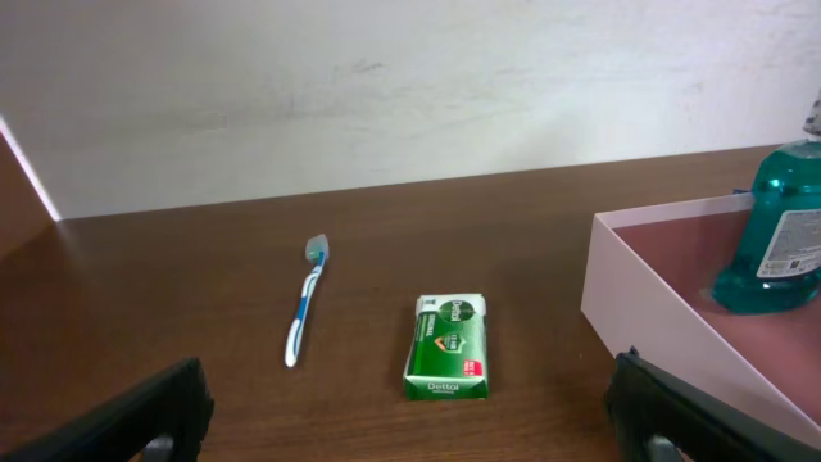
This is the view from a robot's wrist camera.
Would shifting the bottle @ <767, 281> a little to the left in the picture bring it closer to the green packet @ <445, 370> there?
yes
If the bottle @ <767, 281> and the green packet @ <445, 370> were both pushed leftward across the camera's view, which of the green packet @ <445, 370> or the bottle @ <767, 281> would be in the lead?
the green packet
